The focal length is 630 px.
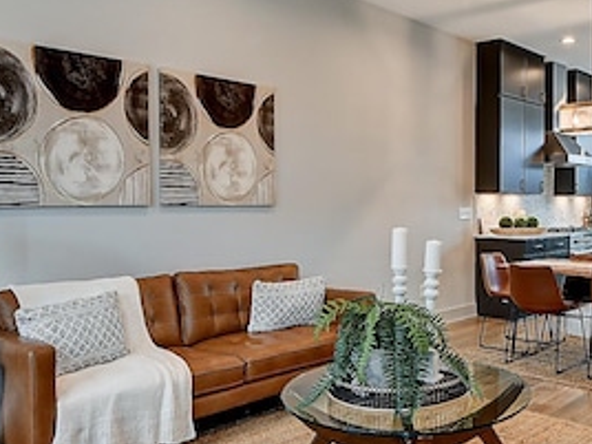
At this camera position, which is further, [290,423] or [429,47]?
[429,47]

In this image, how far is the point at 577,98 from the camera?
8.25m

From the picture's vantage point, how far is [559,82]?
25.9 ft

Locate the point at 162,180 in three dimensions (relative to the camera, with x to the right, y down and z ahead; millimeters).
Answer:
(-836, -286, 4504)

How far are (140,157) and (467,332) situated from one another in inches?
142

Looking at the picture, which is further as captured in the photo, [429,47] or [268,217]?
[429,47]

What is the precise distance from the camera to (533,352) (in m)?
5.16

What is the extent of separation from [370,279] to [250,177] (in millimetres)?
1608

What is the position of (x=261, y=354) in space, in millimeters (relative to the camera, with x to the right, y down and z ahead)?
(-164, 779, 3854)

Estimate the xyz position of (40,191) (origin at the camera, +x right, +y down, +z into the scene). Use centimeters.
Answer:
(-140, -18, 403)

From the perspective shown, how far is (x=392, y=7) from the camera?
5821mm

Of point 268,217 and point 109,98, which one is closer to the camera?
point 109,98

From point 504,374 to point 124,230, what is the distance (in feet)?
8.60

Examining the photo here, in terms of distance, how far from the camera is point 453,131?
666cm

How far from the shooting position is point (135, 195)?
4381 mm

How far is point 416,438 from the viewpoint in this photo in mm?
2322

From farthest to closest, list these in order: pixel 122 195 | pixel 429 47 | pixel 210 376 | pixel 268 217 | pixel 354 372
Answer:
pixel 429 47 > pixel 268 217 > pixel 122 195 > pixel 210 376 > pixel 354 372

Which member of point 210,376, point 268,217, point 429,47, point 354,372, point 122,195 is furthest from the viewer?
point 429,47

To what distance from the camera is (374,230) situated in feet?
19.2

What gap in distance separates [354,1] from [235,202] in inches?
87.2

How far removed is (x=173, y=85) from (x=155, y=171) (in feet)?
1.96

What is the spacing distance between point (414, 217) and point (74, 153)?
325 centimetres

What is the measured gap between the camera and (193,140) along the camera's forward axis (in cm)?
461
